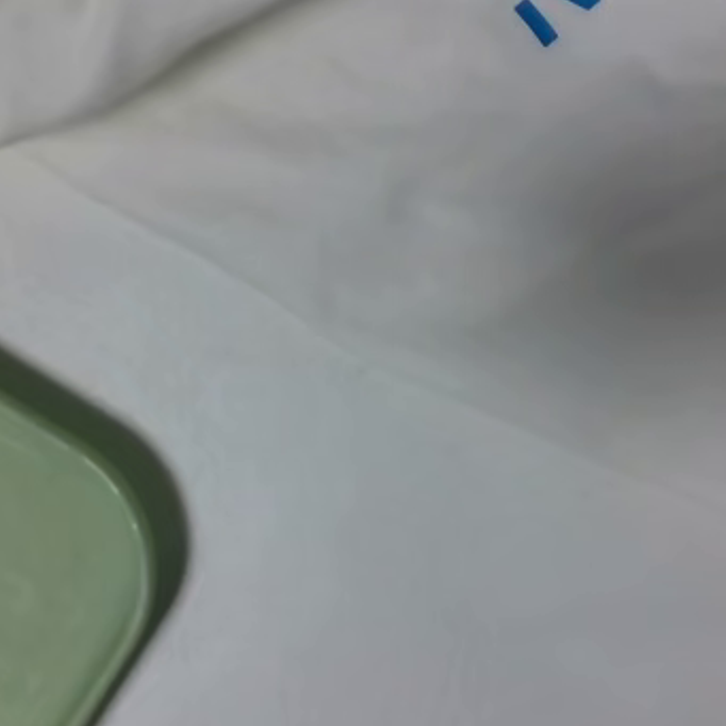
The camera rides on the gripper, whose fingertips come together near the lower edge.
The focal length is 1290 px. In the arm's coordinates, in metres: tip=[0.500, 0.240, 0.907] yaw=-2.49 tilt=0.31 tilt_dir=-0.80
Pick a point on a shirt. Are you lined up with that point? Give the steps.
Shirt: at (586, 241)
Spot straight below the gripper: (426, 431)
Error right in the image ≈ 0.037 m
Error up in the image ≈ 0.044 m
Image right, in the arm's axes = (cos(yaw), sin(yaw)) = (cos(-2.49), sin(-2.49)) = (-0.795, -0.606)
Image up, in the arm's axes = (-sin(yaw), cos(yaw)) = (0.606, -0.795)
Move = error right · image right + error up · image up = 0.037 · (-0.795, -0.606) + 0.044 · (0.606, -0.795) = (-0.003, -0.057) m
New position = tip + move = (0.500, 0.240) + (-0.003, -0.057) = (0.497, 0.183) m
Distance to move = √((-0.003)² + (-0.057)²) = 0.057 m
Lined up (within 0.02 m)? 0.057 ≥ 0.02, so no
